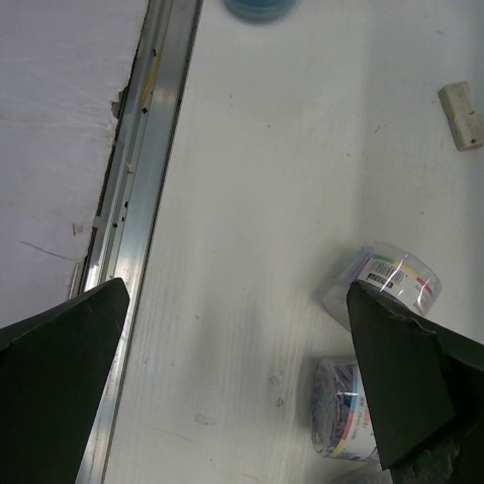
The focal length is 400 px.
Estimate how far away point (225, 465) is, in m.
0.258
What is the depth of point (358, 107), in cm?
31.7
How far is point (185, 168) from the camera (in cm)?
29.5
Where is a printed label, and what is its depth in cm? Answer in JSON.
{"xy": [395, 279], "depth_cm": 23.5}
